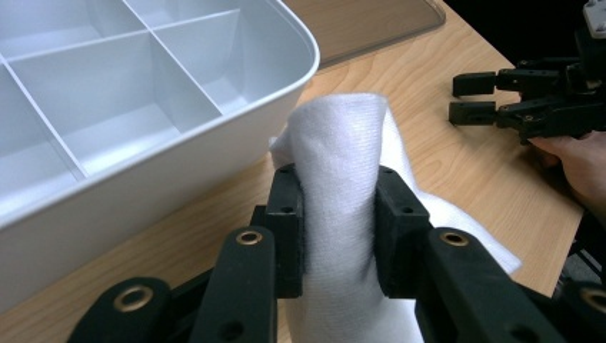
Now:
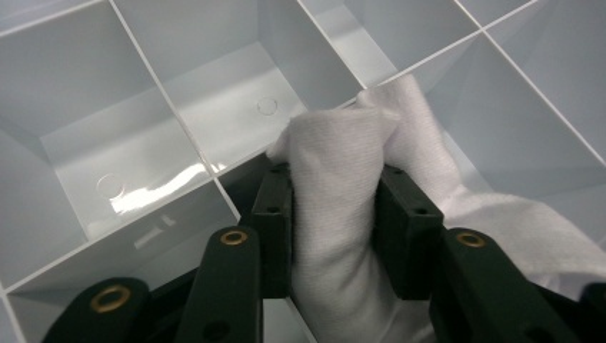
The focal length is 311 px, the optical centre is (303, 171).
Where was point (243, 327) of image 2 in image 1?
on the gripper
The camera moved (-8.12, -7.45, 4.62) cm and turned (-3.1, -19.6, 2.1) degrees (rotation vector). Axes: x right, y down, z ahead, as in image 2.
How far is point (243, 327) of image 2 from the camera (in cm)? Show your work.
In image 1: it moves with the camera, so can't triangulate
Depth by eye: about 5.3 cm
